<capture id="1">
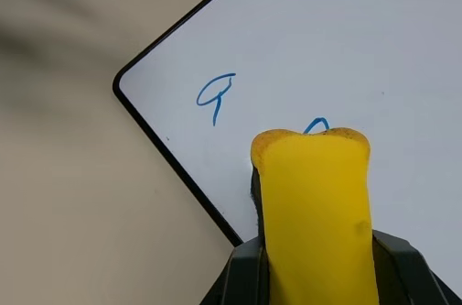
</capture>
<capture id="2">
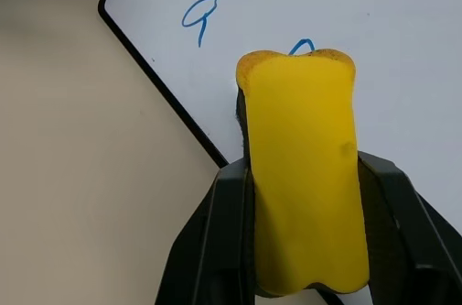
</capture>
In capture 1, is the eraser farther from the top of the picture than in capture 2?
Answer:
Yes
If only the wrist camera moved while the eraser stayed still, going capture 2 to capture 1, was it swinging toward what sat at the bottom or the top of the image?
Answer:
The top
